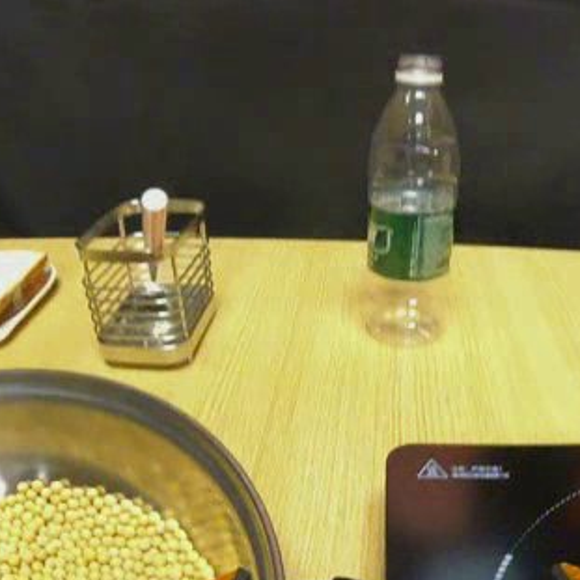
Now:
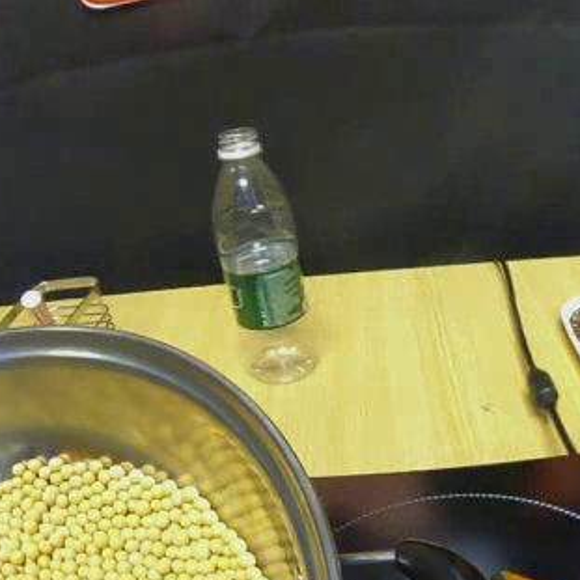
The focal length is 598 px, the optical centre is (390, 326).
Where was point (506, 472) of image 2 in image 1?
out of view
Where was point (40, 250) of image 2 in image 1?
[98, 181]
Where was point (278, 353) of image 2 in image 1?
[399, 315]
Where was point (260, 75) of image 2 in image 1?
[390, 25]
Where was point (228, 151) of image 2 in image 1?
[408, 75]
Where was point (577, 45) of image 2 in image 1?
out of view
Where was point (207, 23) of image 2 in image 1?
out of view
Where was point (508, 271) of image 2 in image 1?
out of view
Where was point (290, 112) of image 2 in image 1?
hidden
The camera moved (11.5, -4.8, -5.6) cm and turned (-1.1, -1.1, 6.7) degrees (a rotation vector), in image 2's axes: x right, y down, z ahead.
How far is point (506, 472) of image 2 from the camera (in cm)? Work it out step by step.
Same point in image 1: out of view, so can't triangulate
Estimated depth: about 33.2 cm
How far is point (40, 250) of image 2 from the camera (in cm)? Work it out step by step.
Same point in image 1: (98, 181)
Lens distortion: too large to triangulate
Estimated depth: about 72.5 cm
